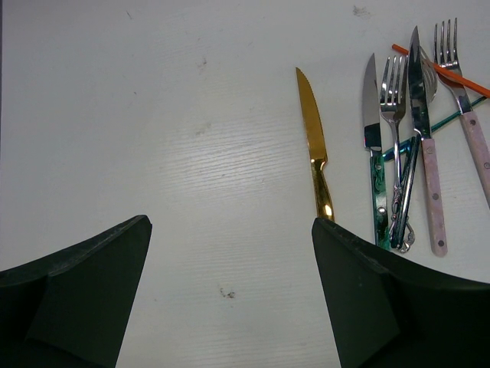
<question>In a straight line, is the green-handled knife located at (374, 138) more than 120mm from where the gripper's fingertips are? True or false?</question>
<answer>True.</answer>
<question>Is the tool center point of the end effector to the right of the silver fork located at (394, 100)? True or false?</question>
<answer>False.</answer>
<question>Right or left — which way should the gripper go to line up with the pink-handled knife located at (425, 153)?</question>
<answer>Right.</answer>
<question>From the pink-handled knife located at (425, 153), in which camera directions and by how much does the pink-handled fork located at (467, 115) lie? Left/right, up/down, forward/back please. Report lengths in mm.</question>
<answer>Right 49mm, up 40mm and forward 9mm.</answer>
